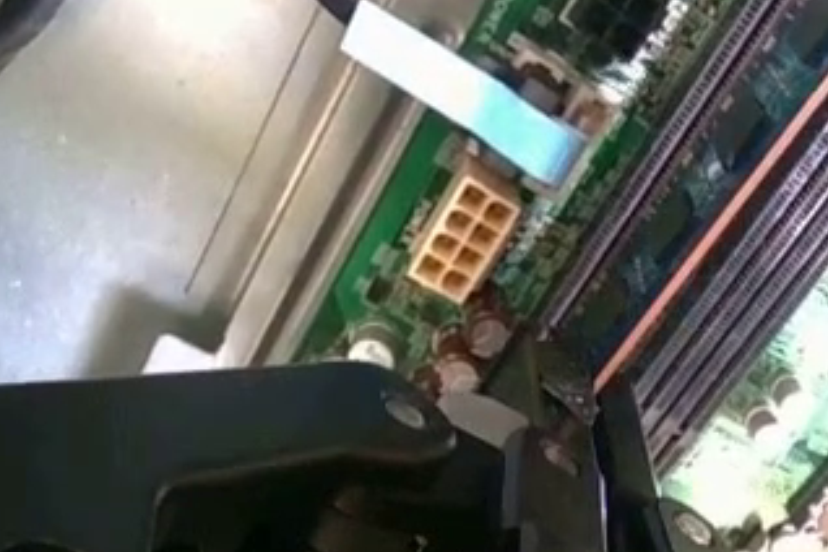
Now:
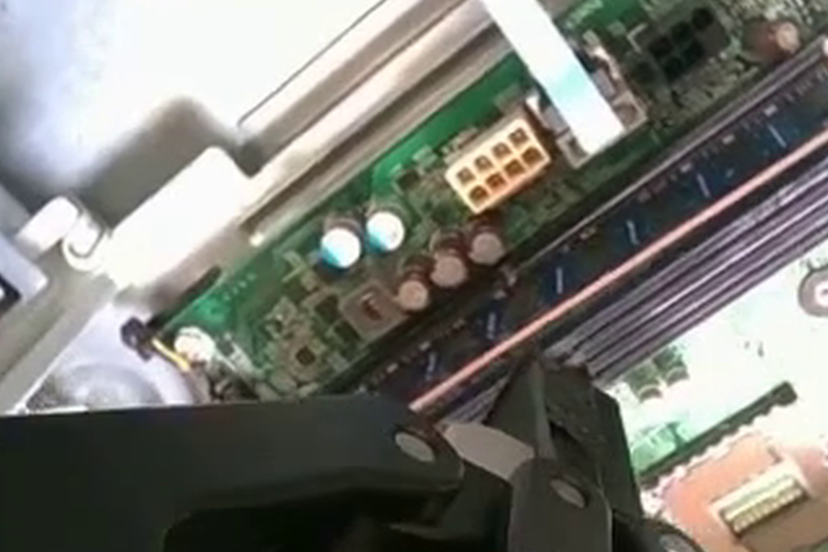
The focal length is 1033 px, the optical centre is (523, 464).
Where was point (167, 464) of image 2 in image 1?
on the gripper
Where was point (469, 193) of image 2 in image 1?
[444, 283]
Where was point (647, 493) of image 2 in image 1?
[802, 527]
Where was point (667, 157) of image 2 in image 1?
[664, 144]
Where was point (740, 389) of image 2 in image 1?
out of view
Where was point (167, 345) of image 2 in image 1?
out of view
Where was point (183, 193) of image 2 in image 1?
hidden
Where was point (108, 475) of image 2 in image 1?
on the gripper
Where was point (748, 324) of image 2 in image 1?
out of view
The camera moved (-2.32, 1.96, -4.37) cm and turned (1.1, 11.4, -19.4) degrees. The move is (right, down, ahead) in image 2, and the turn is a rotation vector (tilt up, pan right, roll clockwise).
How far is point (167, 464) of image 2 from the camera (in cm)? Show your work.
Match in image 1: it moves with the camera, so can't triangulate
Depth: about 8.7 cm
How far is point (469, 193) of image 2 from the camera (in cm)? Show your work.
Match in image 1: (444, 283)
Lens distortion: small
Corrected for the turn = (444, 283) rotated by (-1.1, -11.4, 19.4) degrees = (300, 247)
Parallax in x = 300 - 469 = -169 px
Pixels from centre = 300 - 523 = -223 px
Depth = (focal length * move right - pixels from centre * move ahead) / parallax = (1033 * (-2.32) - (-223) * (-4.37)) / (-169) = (-2396.56 - 974.51) / (-169) = -3371.07 / (-169) = 19.9 cm
